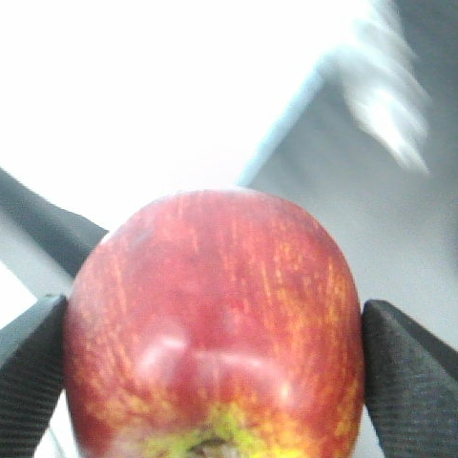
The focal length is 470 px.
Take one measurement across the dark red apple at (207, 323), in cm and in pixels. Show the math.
Real size ≈ 7.0 cm
Endpoints: (64, 323), (360, 323)
Apparent size = 360 - 64 = 296 px
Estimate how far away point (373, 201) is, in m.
0.33
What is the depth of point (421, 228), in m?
0.33
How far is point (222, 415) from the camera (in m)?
0.09
